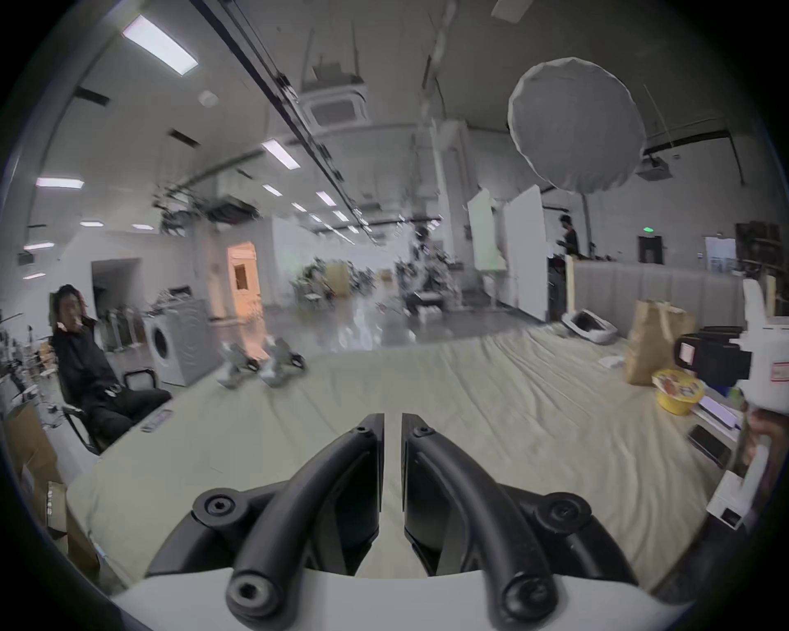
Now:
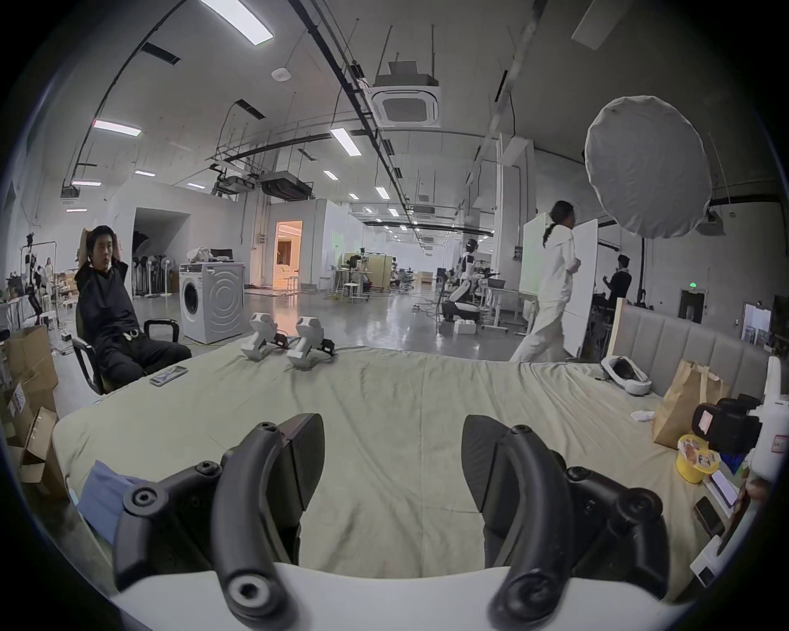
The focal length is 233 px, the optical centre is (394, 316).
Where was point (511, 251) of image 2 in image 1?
[462, 232]
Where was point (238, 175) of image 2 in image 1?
[182, 208]
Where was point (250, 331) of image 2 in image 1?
[222, 362]
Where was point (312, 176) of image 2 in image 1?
[254, 195]
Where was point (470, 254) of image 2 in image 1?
[422, 243]
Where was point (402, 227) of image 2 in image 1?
[352, 229]
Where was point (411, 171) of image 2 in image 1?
[351, 172]
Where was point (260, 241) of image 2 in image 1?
[215, 271]
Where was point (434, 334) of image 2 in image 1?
[404, 327]
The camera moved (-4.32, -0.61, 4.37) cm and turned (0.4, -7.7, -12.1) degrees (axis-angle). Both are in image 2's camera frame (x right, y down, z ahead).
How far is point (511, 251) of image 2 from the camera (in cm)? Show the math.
Match in image 1: (462, 232)
Lens distortion: too large to triangulate
Estimated depth ≈ 521.1 cm
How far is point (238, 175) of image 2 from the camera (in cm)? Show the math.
Match in image 1: (182, 208)
Lens distortion: too large to triangulate
Estimated depth ≈ 507.9 cm
